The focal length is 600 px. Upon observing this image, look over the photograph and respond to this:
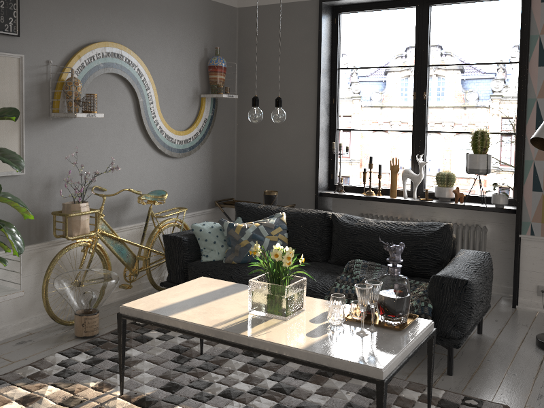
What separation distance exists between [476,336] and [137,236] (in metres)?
2.74

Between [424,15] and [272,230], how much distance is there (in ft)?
7.89

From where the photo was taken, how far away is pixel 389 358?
2572 mm

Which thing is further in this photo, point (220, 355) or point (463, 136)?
point (463, 136)

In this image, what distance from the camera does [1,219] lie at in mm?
3648

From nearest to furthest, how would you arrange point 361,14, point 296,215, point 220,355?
1. point 220,355
2. point 296,215
3. point 361,14

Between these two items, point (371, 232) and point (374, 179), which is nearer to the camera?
point (371, 232)

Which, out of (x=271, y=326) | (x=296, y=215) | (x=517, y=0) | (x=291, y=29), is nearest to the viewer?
(x=271, y=326)

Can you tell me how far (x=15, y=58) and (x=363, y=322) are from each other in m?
2.79

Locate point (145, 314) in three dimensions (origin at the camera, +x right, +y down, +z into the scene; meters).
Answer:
(-0.64, 0.56, 3.08)

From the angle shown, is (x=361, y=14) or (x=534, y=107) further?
(x=361, y=14)

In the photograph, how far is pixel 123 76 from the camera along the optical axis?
470 centimetres

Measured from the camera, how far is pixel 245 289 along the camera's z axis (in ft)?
11.5

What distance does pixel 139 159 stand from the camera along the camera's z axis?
16.4 feet

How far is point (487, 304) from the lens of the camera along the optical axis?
13.5 feet

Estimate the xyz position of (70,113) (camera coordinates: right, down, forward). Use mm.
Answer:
(-1391, -625, 4072)

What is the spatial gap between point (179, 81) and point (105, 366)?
8.91 feet

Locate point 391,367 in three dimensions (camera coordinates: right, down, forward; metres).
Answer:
(0.49, 0.66, 2.53)

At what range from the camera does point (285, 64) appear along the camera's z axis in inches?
229

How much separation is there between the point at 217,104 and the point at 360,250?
227 centimetres

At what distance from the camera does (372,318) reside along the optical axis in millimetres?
2893

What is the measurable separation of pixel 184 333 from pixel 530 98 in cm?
338

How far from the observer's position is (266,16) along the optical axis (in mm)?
5867
